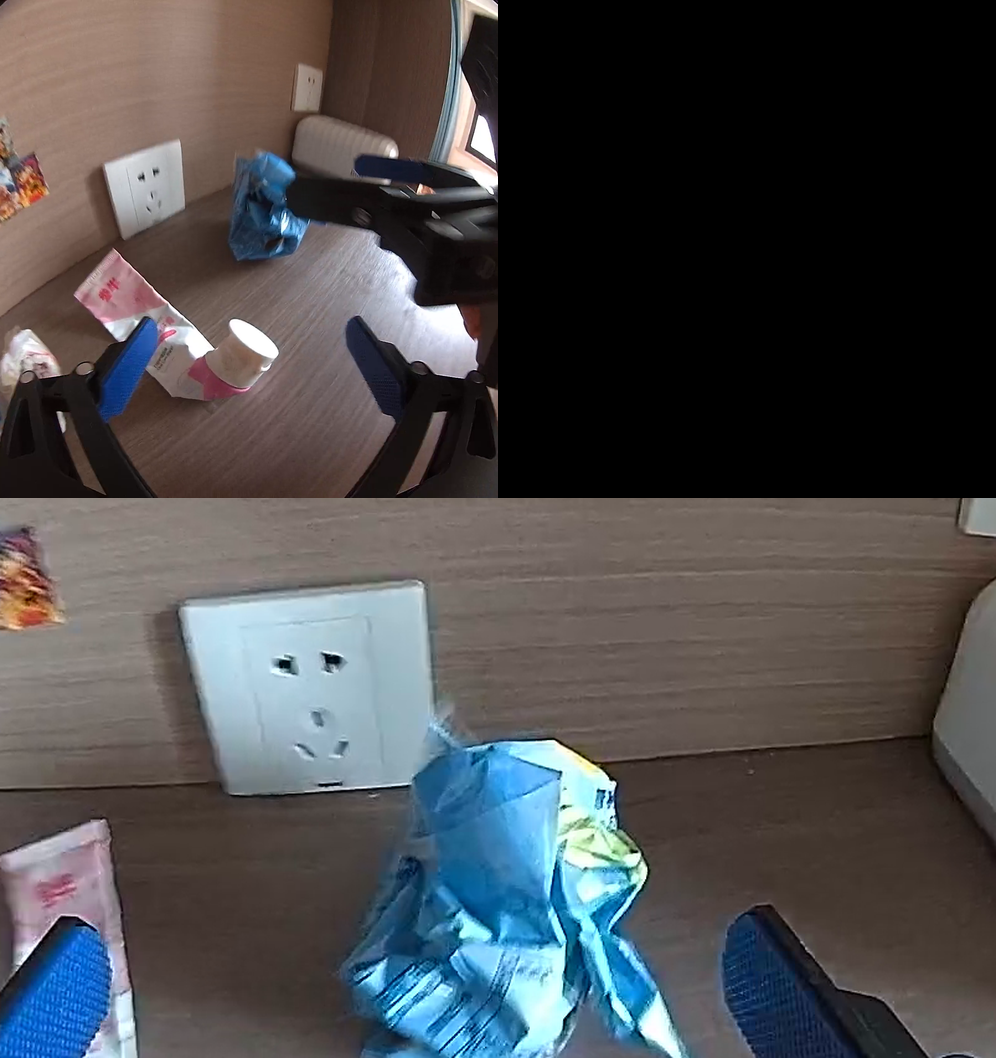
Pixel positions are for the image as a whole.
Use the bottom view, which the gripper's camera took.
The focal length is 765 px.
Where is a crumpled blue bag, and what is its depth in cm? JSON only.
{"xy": [494, 942], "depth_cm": 15.6}
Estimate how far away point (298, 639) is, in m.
0.26
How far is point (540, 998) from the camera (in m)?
0.15
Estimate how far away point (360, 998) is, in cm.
16.5
